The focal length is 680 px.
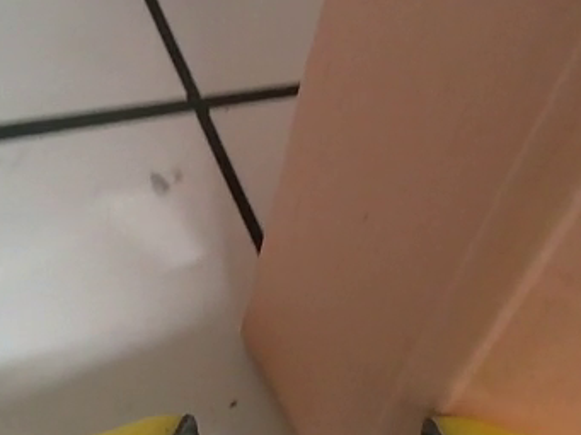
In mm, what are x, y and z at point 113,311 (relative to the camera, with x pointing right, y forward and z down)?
(-33, 127, 18)

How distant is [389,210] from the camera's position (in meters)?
0.09

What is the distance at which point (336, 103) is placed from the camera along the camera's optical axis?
0.305ft

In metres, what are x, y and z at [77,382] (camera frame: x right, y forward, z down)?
(-0.037, 0.119, 0.029)

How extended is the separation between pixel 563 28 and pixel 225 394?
0.321 feet

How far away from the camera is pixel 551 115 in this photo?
63 mm

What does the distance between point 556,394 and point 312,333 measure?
4.3 cm

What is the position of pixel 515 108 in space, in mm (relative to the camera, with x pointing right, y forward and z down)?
(22, 66, -11)

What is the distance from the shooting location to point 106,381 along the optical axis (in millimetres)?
122

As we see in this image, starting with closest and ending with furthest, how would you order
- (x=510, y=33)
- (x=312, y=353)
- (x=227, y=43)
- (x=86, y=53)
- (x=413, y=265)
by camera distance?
1. (x=510, y=33)
2. (x=413, y=265)
3. (x=312, y=353)
4. (x=86, y=53)
5. (x=227, y=43)

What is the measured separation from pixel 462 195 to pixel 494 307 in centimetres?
1.3

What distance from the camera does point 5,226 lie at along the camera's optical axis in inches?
4.81

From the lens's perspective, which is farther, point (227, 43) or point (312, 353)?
point (227, 43)

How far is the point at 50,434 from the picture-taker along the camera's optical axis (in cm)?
11.3

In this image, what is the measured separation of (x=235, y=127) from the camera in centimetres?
16.3

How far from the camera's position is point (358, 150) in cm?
9.1

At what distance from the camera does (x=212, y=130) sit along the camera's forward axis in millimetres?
158

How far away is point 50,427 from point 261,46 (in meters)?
0.11

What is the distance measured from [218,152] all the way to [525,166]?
99 mm

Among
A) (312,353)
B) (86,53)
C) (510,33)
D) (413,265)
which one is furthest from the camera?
(86,53)

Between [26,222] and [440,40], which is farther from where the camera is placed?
[26,222]
